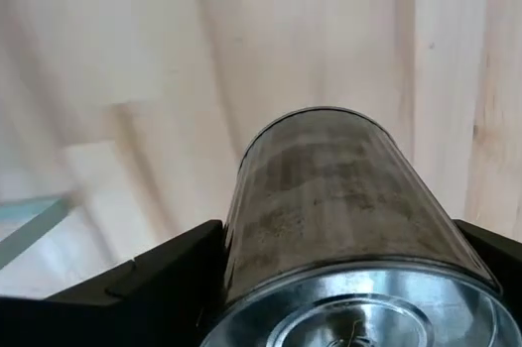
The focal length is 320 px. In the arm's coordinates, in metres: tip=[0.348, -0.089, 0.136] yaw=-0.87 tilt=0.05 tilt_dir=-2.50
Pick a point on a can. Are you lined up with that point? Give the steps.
Can: pixel (334, 218)
Going straight down, the gripper lands at: (337, 237)
Offset right in the image ≈ -0.004 m
Offset up in the image ≈ 0.024 m
Image right, in the arm's axes = (cos(yaw), sin(yaw)) = (cos(-0.87), sin(-0.87)) = (0.645, -0.764)
Image up, in the arm's axes = (-sin(yaw), cos(yaw)) = (0.764, 0.645)
Move = offset right × image right + offset up × image up = -0.004 × (0.645, -0.764) + 0.024 × (0.764, 0.645) = (0.016, 0.019) m
New position = tip + move = (0.348, -0.089) + (0.016, 0.019) = (0.364, -0.070) m
Length of the move = √(0.016² + 0.019²) = 0.025 m
Lined up (within 0.02 m)? 0.025 ≥ 0.02, so no
